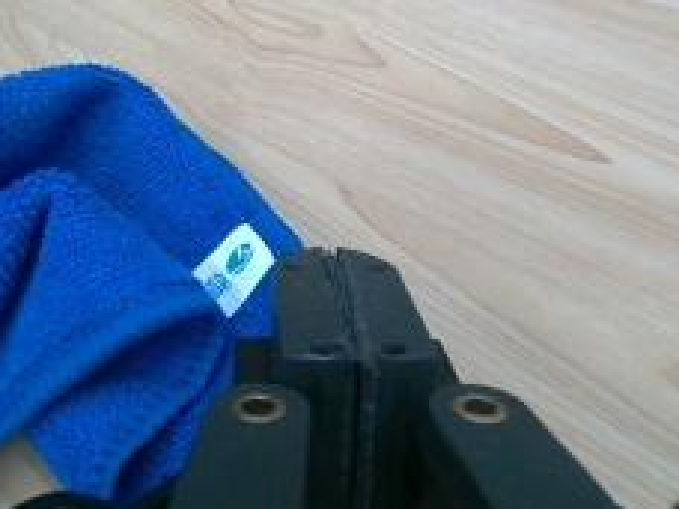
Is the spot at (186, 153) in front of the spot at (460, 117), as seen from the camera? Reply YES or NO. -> YES.
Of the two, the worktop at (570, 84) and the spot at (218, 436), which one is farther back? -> The worktop at (570, 84).
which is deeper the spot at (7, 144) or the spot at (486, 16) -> The spot at (486, 16).
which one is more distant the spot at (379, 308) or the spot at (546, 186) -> The spot at (546, 186).
